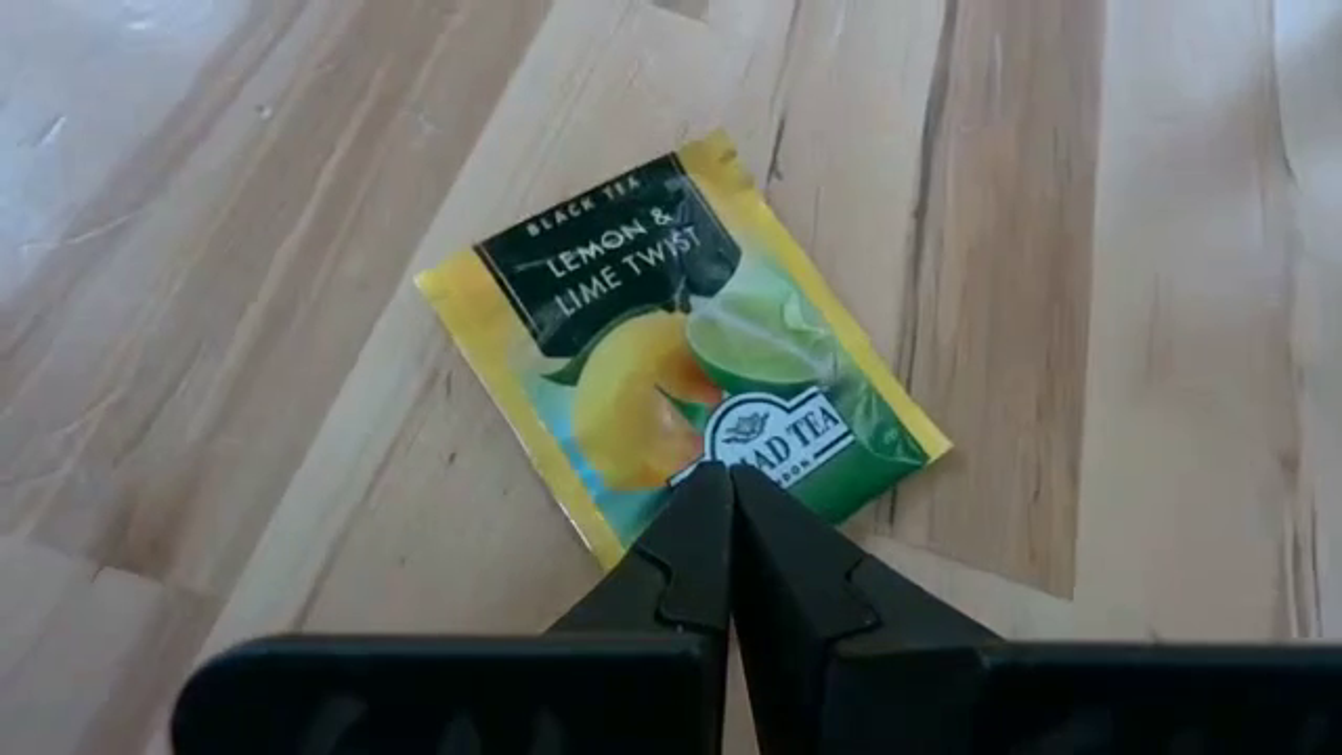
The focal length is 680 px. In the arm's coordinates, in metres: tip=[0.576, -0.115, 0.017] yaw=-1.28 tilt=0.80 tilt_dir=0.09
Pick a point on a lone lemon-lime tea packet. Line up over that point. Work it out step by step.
Lone lemon-lime tea packet: pixel (682, 344)
Where the gripper would land: (738, 501)
Gap right in the picture ≈ -0.011 m
Gap up in the picture ≈ 0.024 m
Picture right, in the arm's axes = (cos(yaw), sin(yaw)) = (cos(-1.28), sin(-1.28)) = (0.287, -0.958)
Picture up, in the arm's axes = (-sin(yaw), cos(yaw)) = (0.958, 0.287)
Move = gap right × picture right + gap up × picture up = -0.011 × (0.287, -0.958) + 0.024 × (0.958, 0.287) = (0.020, 0.017) m
Goal = tip + move = (0.576, -0.115) + (0.020, 0.017) = (0.596, -0.098) m
Distance to move = √(0.020² + 0.017²) = 0.026 m
Lined up already (within 0.02 m)? 0.026 ≥ 0.02, so no
